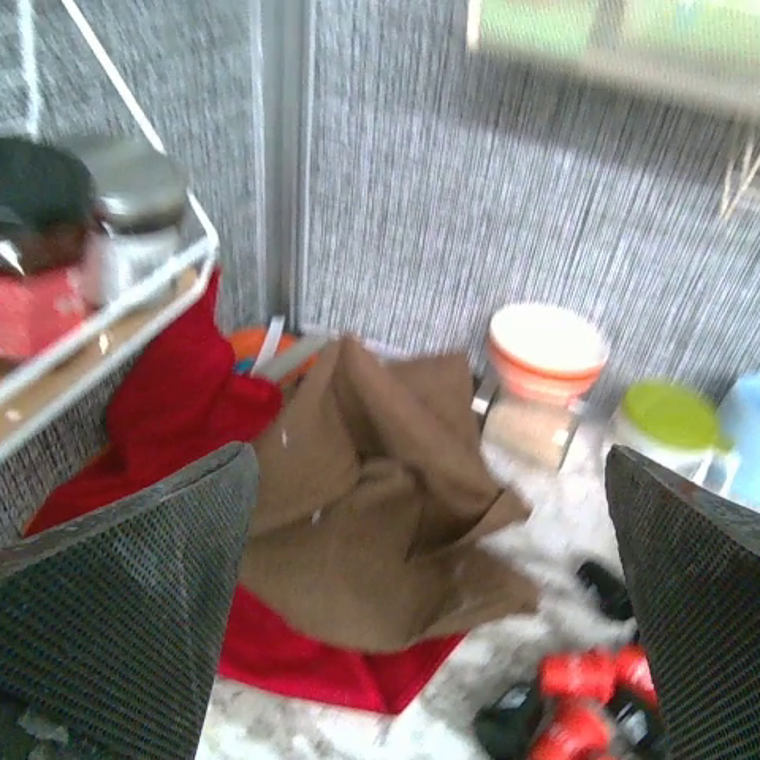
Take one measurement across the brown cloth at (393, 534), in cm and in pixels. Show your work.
True size ≈ 22.2 cm
Opposite edges: (382, 651), (411, 361)
Apparent size = √((411 - 382)² + (651 - 361)²) = 291 px
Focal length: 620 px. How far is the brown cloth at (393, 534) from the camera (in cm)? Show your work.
Distance = focal length · true size / apparent size = 620 · 22.2 / 291 = 47.3 cm
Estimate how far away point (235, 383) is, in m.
0.531
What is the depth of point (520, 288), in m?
0.639
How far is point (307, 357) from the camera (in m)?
0.630
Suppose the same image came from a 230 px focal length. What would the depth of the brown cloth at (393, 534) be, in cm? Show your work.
Distance = focal length · true size / apparent size = 230 · 22.2 / 291 = 17.5 cm
